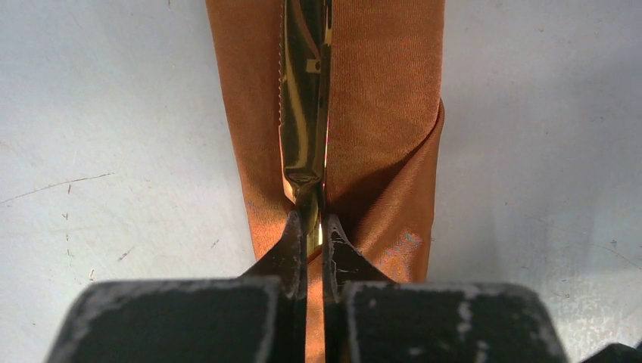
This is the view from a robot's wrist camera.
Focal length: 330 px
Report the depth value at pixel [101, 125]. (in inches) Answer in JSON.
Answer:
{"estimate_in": 6.2}
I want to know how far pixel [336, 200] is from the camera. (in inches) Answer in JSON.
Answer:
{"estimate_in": 6.2}
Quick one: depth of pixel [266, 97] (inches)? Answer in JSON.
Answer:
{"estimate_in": 5.6}
